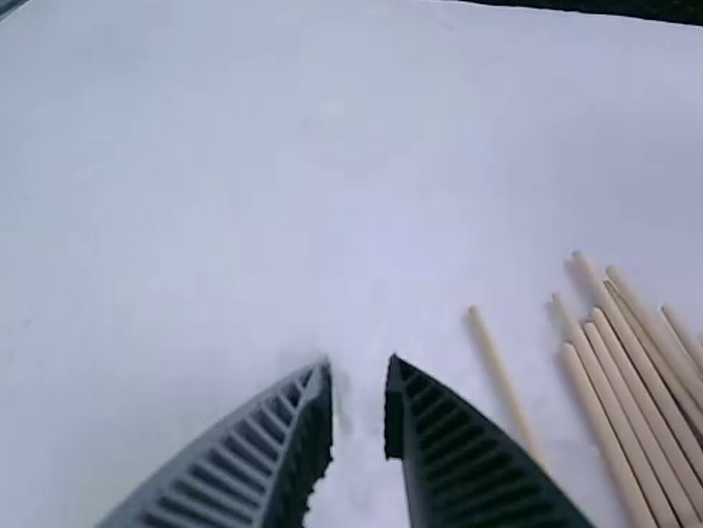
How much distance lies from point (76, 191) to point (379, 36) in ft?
0.680

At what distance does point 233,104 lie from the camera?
37.7 centimetres

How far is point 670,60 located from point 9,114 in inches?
15.19

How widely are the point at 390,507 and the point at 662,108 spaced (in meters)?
0.251

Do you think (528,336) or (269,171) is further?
(269,171)

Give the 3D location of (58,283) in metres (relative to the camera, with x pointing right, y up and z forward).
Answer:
(-0.130, -0.009, 0.292)

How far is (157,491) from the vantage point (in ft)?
0.306

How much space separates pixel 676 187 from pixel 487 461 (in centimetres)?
23.8

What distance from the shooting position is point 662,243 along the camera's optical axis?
26.9cm

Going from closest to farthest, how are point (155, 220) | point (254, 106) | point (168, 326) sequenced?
point (168, 326), point (155, 220), point (254, 106)

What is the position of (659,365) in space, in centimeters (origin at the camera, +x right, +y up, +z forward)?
(10.9, -3.6, 22.8)

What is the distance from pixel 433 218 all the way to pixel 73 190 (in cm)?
18.5

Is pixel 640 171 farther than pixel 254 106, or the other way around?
pixel 254 106

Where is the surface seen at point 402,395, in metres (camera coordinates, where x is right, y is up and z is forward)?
(0.010, -0.025, 0.122)

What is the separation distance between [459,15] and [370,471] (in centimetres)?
31.9

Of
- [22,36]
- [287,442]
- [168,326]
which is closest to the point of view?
[287,442]

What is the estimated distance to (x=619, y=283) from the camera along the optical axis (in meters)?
0.255

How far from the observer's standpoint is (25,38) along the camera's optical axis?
18.00 inches

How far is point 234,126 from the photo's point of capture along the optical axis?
0.361 m

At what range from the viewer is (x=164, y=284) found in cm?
28.4

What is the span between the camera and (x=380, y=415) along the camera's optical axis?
22.9cm

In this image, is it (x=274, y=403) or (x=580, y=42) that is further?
(x=580, y=42)

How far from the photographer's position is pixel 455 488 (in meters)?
0.096
